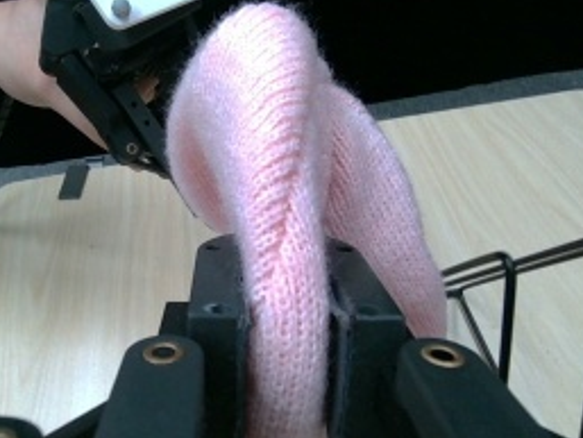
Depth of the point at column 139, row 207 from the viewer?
43.2 cm

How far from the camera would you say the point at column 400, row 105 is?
135.7 cm

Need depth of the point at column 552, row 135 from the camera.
48.0 cm

